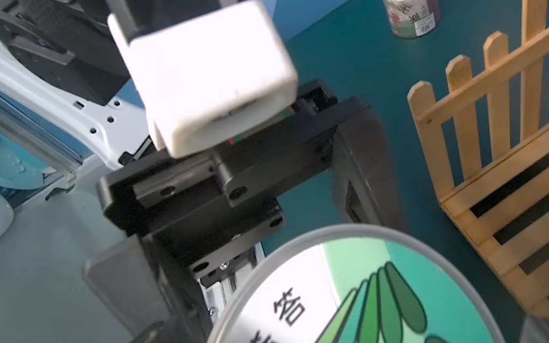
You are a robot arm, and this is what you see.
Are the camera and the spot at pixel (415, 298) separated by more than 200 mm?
nope
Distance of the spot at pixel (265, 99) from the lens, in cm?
The spot at pixel (265, 99) sits about 8.3 cm away.
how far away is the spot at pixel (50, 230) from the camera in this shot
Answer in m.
About 0.713 m from the camera.
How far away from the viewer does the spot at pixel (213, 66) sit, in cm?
8.0 cm or so.
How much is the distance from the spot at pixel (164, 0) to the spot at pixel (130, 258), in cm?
roughly 9.0 cm
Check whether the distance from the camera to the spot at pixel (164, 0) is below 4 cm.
nope
